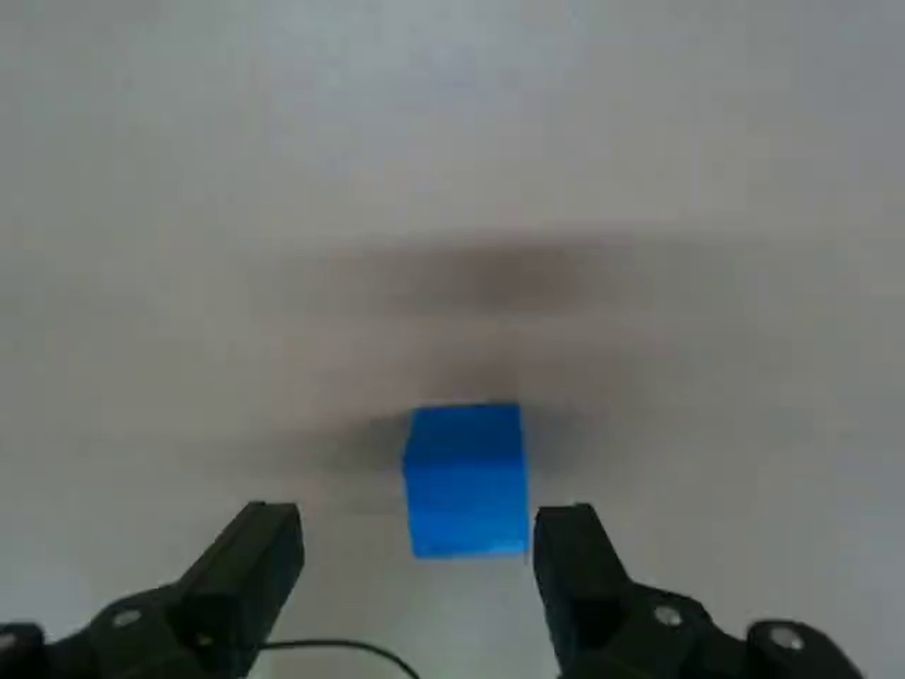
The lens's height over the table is 23.2 cm.
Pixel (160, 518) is 0.0 cm above the table.
